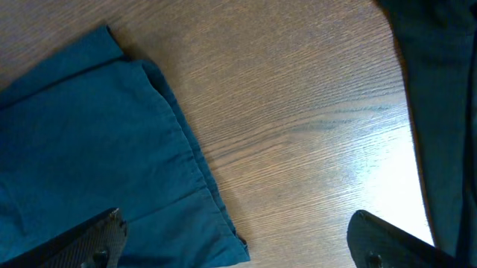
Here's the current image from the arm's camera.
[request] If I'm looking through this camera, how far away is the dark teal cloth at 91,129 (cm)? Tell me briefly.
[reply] 28.4 cm.
